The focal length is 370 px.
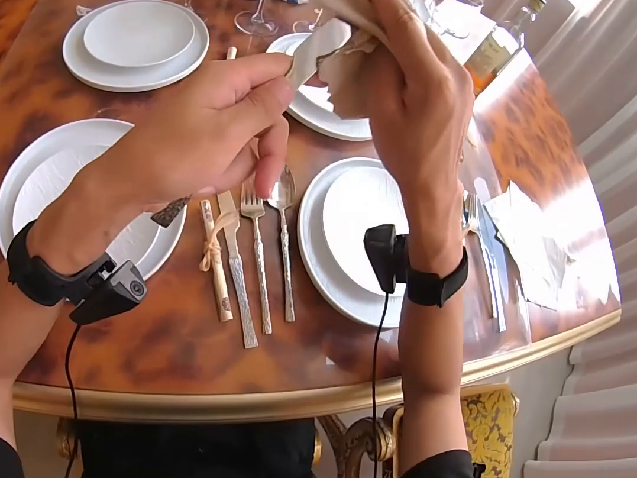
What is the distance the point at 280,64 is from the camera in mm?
199

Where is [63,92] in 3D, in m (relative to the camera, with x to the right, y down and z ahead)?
(-0.345, -0.210, 0.387)

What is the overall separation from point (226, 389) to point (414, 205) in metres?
0.267

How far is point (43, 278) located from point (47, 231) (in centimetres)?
3.6

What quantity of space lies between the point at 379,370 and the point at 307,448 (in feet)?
0.913

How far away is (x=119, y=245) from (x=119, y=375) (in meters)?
0.140

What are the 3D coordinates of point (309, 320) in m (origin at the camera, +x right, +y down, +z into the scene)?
(-0.009, 0.094, 0.419)

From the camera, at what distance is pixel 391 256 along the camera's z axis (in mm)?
323

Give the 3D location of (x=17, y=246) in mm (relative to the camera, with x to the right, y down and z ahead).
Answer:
(-188, 6, 173)

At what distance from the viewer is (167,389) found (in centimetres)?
33.7

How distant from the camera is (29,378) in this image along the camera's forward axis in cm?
27.8

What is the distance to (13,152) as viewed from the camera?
337 millimetres

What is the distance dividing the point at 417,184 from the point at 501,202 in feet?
1.521

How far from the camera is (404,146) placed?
0.226m

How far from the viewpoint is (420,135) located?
0.217 meters

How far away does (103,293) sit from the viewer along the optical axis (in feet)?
0.694

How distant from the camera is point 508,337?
1.723ft
